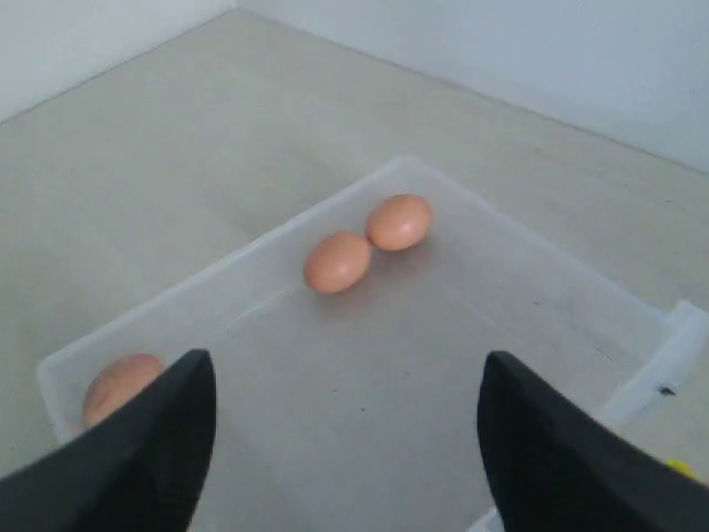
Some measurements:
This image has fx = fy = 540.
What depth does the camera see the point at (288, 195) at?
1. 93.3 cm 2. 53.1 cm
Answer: 2
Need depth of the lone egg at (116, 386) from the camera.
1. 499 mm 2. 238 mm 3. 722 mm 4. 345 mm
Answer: 4
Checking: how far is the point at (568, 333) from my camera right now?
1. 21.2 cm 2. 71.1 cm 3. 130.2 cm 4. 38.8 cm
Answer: 4
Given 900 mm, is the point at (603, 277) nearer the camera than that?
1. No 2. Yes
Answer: 2
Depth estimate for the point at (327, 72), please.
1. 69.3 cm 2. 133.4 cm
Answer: 1
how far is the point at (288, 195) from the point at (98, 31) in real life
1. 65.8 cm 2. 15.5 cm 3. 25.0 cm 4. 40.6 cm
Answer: 4
